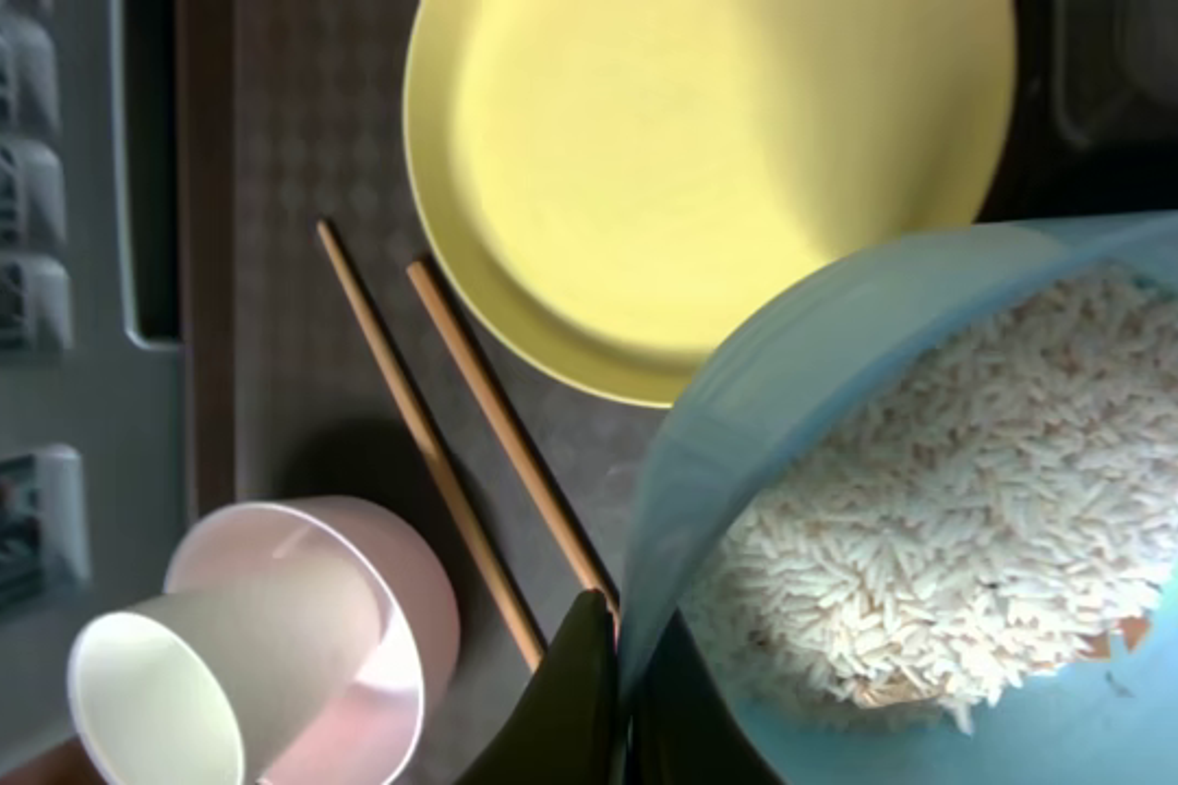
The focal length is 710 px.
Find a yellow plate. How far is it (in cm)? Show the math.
Position in the image: (672, 149)
Opposite edges: (417, 202), (980, 202)
Apparent size = 980 − 417 = 563 px
True size ≈ 17.6 cm
Depth = focal length × true size / apparent size = 710 × 17.6 / 563 = 22.2 cm
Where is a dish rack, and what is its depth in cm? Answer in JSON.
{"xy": [51, 380], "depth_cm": 25.7}
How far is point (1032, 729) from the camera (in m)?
0.138
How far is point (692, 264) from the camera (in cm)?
23.6
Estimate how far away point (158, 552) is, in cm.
30.5
